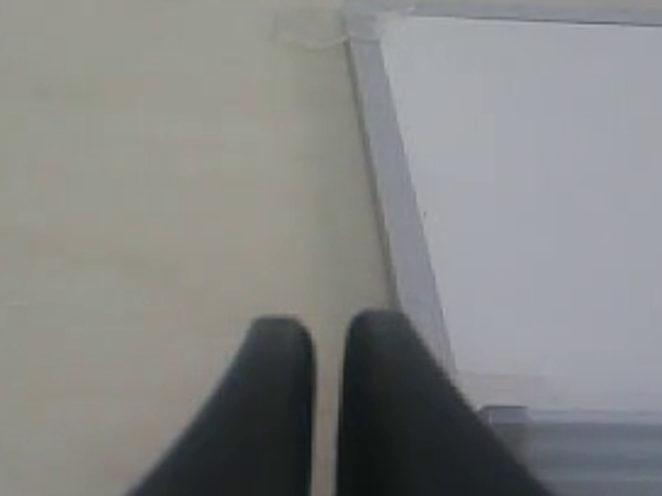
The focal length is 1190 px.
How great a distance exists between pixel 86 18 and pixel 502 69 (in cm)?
20.0

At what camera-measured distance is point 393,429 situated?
93 mm

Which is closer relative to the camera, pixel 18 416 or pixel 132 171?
pixel 18 416

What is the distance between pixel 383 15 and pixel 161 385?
0.276 meters

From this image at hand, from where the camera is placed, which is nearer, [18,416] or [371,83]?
[18,416]

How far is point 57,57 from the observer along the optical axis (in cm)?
53.5

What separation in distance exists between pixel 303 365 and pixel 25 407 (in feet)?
0.909

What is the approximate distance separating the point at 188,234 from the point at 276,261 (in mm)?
35

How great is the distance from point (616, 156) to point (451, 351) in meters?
0.152

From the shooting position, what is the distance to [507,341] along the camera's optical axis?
0.406m

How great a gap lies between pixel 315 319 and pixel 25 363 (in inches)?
3.73

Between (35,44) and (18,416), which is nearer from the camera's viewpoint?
(18,416)

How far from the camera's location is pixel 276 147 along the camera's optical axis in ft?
1.607

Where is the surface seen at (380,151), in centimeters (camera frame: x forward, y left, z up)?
(48.8, -2.0, 3.9)

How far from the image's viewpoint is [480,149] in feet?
1.636

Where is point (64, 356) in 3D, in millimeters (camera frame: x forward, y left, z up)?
(385, 84, -34)

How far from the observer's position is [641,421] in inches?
14.27

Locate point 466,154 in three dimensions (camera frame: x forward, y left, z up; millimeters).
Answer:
(496, -56, 39)

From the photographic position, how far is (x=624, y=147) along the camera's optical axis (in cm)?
50.9

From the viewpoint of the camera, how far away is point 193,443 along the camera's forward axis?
91 millimetres

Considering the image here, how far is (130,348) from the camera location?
15.32 inches
